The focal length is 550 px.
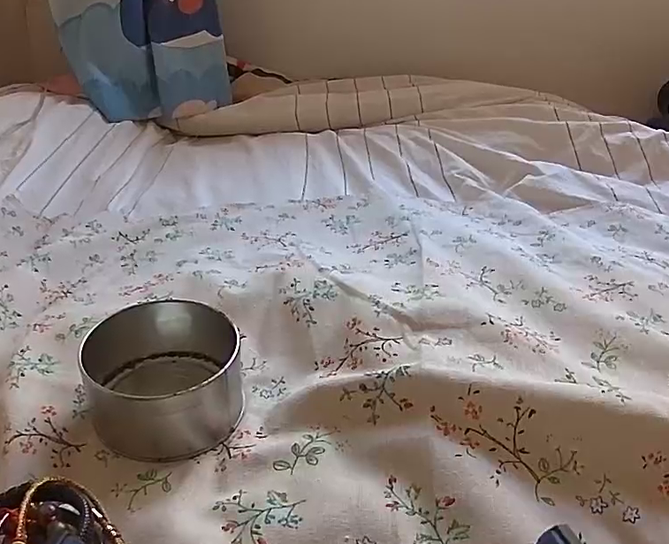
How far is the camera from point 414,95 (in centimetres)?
94.5

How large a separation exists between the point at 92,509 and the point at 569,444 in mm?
243

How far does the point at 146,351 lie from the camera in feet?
1.14

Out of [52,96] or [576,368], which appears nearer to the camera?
[576,368]

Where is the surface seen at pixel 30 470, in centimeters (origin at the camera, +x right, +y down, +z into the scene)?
(-17.3, 10.5, 25.8)

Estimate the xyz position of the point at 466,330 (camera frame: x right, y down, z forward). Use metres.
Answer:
(0.086, 0.036, 0.349)

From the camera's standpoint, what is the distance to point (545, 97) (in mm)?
933

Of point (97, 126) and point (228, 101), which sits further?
point (228, 101)

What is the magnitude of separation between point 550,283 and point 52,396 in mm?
370

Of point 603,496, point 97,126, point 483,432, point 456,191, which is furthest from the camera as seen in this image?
point 97,126

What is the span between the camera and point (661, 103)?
990 mm

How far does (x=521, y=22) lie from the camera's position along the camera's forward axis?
40.76 inches

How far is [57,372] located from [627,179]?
764 millimetres

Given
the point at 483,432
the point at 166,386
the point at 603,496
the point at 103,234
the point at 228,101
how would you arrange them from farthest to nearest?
1. the point at 228,101
2. the point at 103,234
3. the point at 166,386
4. the point at 483,432
5. the point at 603,496

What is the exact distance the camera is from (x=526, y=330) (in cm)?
35.3

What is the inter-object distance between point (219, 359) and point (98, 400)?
0.297 feet

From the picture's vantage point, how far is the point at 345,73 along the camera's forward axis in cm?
112.2

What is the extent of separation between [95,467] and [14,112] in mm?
806

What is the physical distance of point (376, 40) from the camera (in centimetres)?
108.9

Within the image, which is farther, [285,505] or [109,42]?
[109,42]

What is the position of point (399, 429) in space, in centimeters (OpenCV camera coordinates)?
(3.6, 8.4, 28.5)

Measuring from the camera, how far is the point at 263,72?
112.2cm

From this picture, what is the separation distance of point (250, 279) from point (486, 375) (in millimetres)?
228
